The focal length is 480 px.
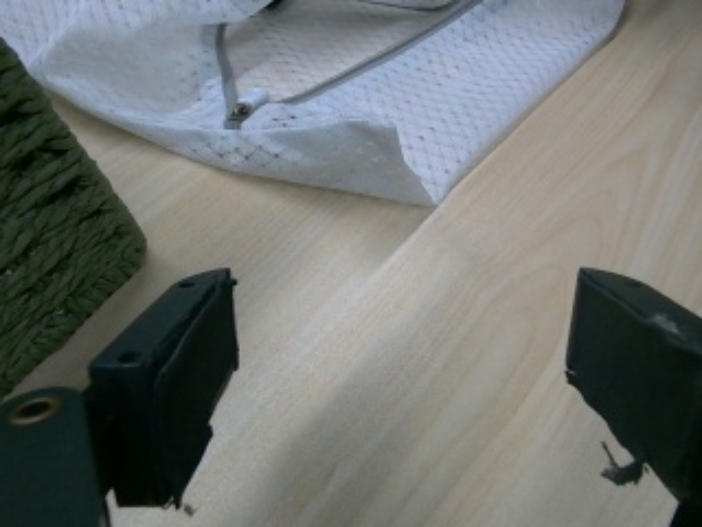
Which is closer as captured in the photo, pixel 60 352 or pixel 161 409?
pixel 161 409

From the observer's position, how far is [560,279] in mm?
173

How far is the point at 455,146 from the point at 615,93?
0.308ft

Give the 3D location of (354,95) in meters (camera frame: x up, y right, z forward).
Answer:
(0.077, 0.002, 0.218)

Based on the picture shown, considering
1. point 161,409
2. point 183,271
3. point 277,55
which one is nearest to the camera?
point 161,409

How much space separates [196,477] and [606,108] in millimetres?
229

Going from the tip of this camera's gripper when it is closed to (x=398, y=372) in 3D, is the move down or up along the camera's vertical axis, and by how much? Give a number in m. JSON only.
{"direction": "down", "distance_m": 0.028}

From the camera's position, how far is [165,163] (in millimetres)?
200

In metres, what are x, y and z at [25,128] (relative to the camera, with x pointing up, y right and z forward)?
(0.032, -0.077, 0.115)

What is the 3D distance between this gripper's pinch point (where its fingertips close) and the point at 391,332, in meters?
0.05

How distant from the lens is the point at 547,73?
22.8cm

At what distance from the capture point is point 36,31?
0.23 m

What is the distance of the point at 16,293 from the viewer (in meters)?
0.13

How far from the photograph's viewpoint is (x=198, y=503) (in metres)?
0.14

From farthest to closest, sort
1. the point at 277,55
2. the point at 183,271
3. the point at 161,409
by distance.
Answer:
the point at 277,55, the point at 183,271, the point at 161,409

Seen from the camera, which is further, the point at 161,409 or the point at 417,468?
the point at 417,468

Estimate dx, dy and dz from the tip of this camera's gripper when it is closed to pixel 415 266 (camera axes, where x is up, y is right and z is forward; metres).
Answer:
(0.006, 0.011, 0.062)

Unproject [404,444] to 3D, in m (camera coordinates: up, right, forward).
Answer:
(-0.055, 0.016, 0.143)

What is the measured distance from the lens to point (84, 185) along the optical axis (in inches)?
5.35

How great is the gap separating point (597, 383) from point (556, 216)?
11.5cm

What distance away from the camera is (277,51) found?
234 millimetres

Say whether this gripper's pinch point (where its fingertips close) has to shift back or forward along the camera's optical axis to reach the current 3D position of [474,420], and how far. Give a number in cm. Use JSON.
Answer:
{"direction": "forward", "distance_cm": 3.4}

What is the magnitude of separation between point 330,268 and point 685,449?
0.12 metres

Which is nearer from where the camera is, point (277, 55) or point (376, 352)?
point (376, 352)

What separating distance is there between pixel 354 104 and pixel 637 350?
0.557ft

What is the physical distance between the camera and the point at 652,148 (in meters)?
0.21

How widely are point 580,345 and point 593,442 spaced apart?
0.07 metres
